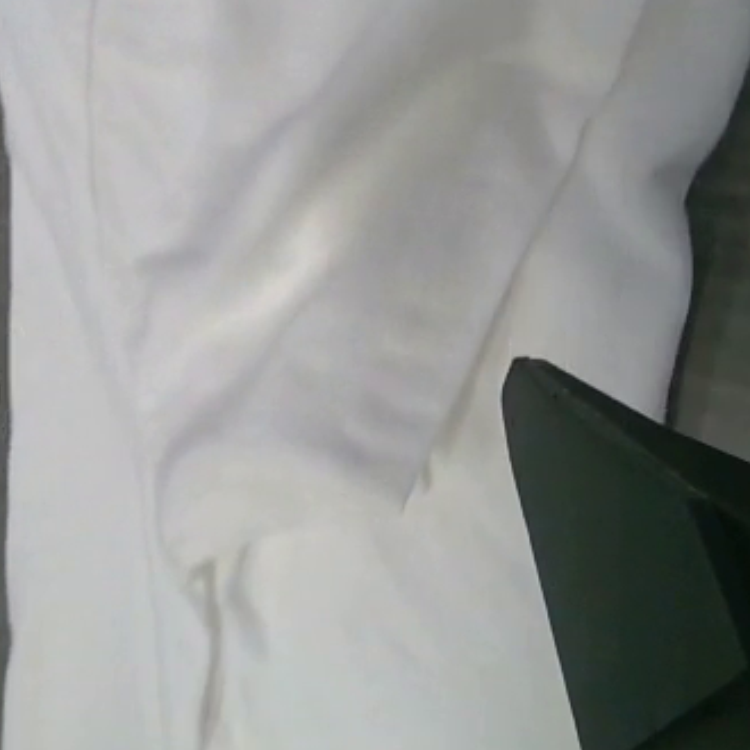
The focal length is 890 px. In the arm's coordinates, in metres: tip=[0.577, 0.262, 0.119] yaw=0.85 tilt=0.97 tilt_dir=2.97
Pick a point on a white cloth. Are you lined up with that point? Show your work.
White cloth: at (380, 7)
Where the gripper would land if lowered straight down: (466, 310)
Offset right in the image ≈ -0.023 m
Offset up in the image ≈ 0.074 m
Image right, in the arm's axes = (cos(yaw), sin(yaw)) = (cos(0.85), sin(0.85)) = (0.660, 0.751)
Image up, in the arm's axes = (-sin(yaw), cos(yaw)) = (-0.751, 0.660)
Move = offset right × image right + offset up × image up = -0.023 × (0.660, 0.751) + 0.074 × (-0.751, 0.660) = (-0.071, 0.032) m
New position = tip + move = (0.577, 0.262) + (-0.071, 0.032) = (0.506, 0.294) m
Distance to move = √((-0.071)² + 0.032²) = 0.078 m
Lined up (within 0.02 m)? 0.078 ≥ 0.02, so no
